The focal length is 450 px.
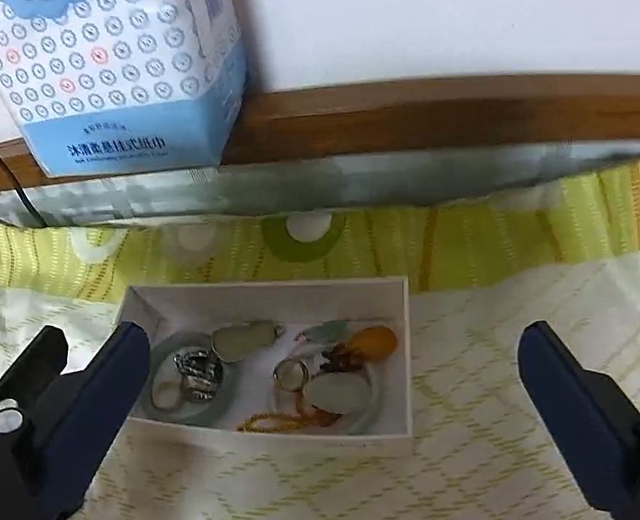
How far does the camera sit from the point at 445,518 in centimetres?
20.5

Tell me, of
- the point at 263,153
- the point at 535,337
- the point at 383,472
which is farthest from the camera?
the point at 263,153

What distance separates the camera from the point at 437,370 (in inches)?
10.23

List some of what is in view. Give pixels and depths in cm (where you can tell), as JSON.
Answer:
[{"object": "green jade bangle", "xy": [221, 400]}, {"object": "ring", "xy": [292, 373]}, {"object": "silver chain", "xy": [201, 371]}, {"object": "pale pendant", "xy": [244, 338], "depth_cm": 29.1}, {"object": "green patterned cloth", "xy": [323, 513], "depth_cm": 22.0}, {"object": "white shallow box", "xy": [401, 354]}]

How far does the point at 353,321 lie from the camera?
0.940 ft

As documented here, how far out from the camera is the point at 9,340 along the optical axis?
1.059 ft

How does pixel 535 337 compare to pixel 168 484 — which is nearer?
pixel 535 337

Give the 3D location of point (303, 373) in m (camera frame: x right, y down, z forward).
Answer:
(-0.010, 0.070, 0.269)

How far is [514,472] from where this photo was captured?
0.210 meters

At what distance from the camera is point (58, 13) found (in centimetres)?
18.0

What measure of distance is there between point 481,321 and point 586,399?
0.198 meters

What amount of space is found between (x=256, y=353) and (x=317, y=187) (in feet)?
0.480

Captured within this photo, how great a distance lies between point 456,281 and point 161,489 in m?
0.235

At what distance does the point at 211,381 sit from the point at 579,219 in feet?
0.879

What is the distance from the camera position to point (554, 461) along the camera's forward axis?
0.207m

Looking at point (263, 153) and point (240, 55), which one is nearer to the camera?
point (240, 55)

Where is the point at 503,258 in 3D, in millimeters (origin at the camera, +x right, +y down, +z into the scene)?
(124, 1, 286)

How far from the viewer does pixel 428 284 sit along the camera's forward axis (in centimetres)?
29.5
